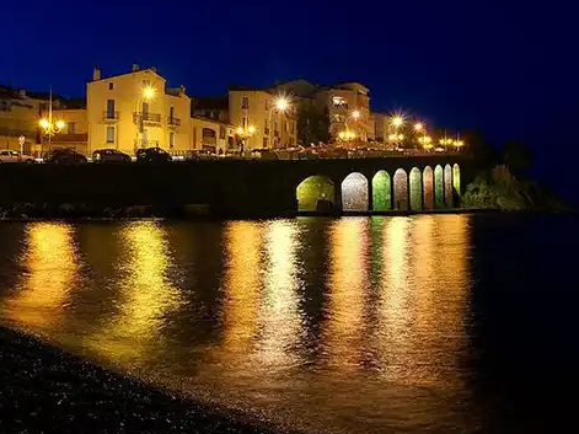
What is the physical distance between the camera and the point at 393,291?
27.8 metres

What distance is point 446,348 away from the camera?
18.5m

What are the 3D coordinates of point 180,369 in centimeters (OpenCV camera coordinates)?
(-240, 334, 1561)

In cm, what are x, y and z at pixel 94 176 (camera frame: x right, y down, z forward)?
(-1816, -377, 6559)

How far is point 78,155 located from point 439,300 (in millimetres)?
50103

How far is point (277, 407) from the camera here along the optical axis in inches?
521

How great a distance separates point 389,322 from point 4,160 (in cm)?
5638

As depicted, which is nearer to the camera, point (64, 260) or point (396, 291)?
point (396, 291)

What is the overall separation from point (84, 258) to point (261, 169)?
124 feet

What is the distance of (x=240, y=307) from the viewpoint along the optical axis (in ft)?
76.4

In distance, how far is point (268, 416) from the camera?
12.7 metres

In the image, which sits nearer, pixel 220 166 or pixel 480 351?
pixel 480 351

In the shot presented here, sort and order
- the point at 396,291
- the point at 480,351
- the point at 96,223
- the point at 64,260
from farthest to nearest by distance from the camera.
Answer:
the point at 96,223 > the point at 64,260 > the point at 396,291 > the point at 480,351

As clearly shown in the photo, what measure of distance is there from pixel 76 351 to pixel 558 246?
46496 mm

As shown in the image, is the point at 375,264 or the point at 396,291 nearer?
the point at 396,291

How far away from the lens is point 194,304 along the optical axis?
932 inches

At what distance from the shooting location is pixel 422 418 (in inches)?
508

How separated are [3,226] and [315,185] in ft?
120

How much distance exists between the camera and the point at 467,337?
66.1ft

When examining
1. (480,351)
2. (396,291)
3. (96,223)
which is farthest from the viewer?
(96,223)

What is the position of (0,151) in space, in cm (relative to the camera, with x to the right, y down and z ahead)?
(-3178, -716, 7724)

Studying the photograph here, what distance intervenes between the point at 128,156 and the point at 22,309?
1962 inches

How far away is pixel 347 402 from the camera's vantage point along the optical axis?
13.7 metres
